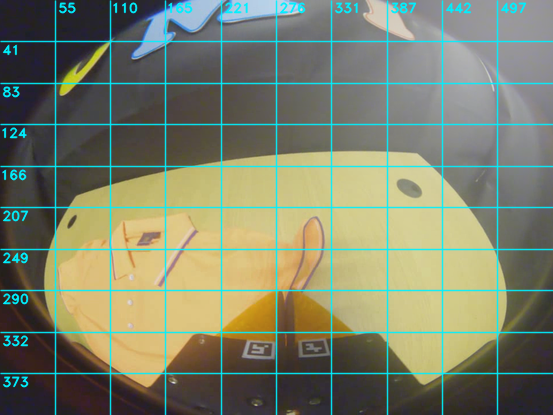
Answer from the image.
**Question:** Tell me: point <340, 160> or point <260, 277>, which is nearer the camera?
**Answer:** point <260, 277>

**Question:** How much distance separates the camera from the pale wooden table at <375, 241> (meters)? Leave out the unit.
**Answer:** 0.218

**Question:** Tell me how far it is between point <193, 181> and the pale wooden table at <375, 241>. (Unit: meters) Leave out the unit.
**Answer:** 0.362

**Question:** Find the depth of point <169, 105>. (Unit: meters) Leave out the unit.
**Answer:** 0.284

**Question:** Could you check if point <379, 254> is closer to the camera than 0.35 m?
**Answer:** yes

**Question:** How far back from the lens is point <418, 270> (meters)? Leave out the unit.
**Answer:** 0.172

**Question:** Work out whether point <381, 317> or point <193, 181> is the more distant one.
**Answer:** point <193, 181>

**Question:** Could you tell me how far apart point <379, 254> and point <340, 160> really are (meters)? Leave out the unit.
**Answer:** 0.257

